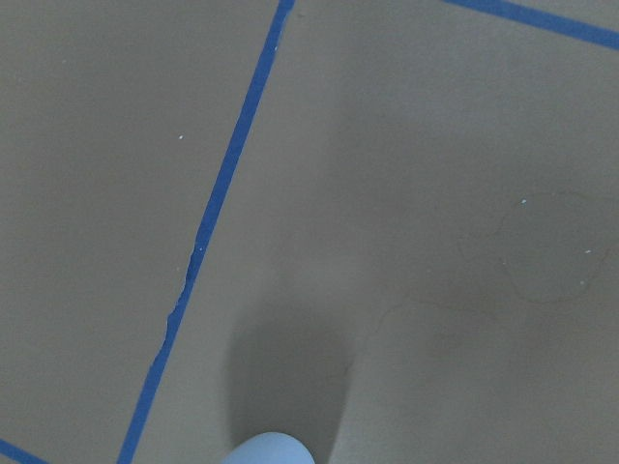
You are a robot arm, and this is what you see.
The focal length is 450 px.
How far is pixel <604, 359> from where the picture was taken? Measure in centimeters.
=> Roughly 26.3 centimeters.
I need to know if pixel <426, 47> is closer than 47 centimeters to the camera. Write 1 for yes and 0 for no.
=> 1
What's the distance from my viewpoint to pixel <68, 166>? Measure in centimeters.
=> It's roughly 31.2 centimeters from the lens.
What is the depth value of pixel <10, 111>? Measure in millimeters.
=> It's 317 millimeters away.
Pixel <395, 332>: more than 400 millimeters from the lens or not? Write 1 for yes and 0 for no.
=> 0
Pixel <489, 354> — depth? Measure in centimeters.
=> Depth: 27.3 centimeters.
